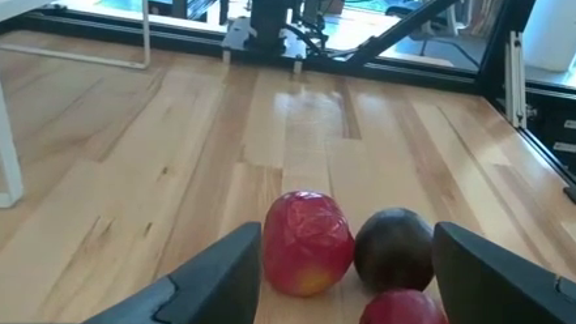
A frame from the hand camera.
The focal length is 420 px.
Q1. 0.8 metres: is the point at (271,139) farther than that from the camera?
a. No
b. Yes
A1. a. No

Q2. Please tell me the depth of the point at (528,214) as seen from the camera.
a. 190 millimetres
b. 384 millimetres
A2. b. 384 millimetres

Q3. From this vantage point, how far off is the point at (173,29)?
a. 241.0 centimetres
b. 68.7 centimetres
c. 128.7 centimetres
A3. b. 68.7 centimetres

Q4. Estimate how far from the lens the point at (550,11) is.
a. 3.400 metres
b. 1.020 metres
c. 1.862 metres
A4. a. 3.400 metres

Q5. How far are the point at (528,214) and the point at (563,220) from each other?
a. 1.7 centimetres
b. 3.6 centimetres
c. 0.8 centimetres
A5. b. 3.6 centimetres

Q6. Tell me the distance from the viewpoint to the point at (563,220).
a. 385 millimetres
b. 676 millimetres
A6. a. 385 millimetres

